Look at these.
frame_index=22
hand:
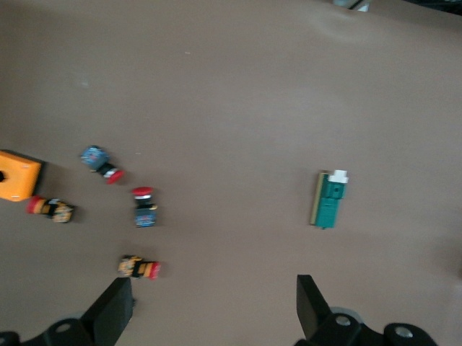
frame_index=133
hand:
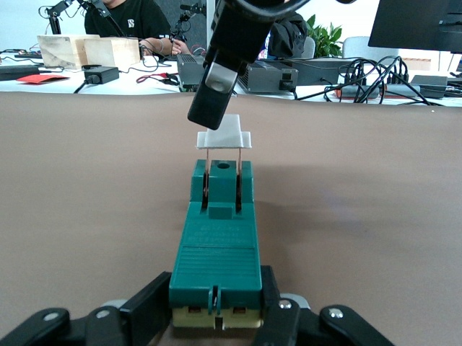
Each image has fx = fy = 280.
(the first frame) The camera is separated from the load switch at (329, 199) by 60.7 cm.
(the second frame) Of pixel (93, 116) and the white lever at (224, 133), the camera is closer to the white lever at (224, 133).
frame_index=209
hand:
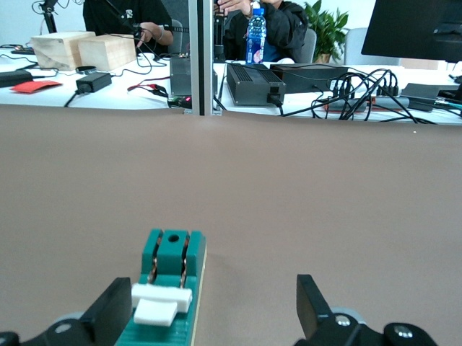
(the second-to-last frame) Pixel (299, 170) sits 29.4 cm from the camera.
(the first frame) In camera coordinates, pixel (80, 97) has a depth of 53.7 cm.
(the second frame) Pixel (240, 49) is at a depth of 16.3 cm.
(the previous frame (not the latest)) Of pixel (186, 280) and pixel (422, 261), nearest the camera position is pixel (186, 280).
